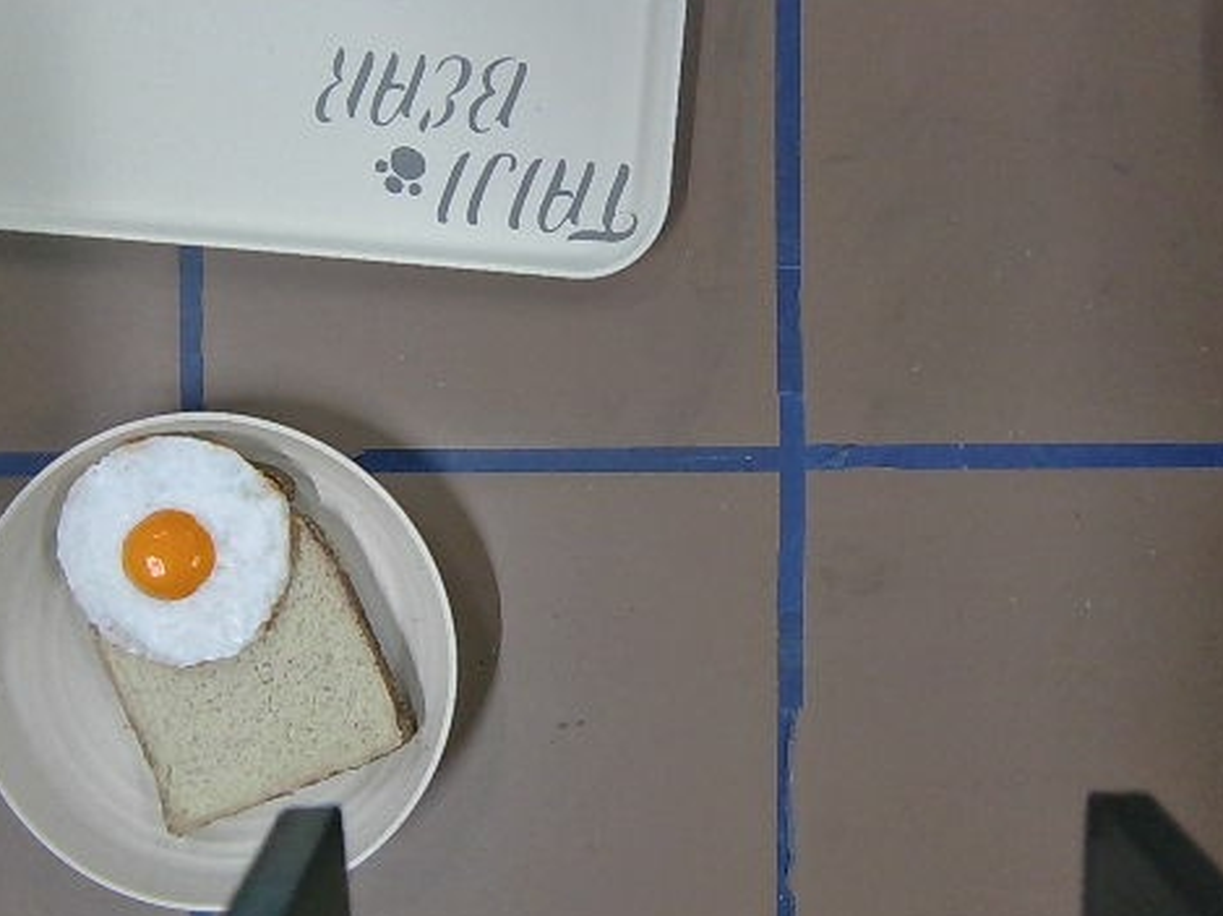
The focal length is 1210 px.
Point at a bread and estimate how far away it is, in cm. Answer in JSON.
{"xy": [256, 726], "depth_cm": 48.2}
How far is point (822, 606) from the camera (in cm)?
48.6
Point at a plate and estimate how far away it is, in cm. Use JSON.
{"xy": [53, 739], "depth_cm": 49.4}
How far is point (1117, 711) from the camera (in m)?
0.48
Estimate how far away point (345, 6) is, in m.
0.48
